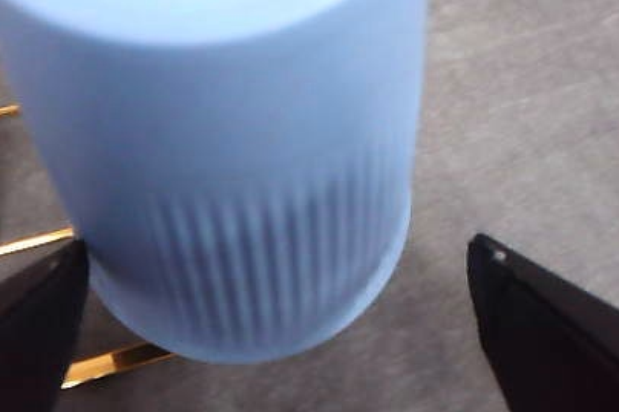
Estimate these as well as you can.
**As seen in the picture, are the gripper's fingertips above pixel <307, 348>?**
yes

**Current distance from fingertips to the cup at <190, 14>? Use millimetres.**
71

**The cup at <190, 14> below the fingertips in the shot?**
no

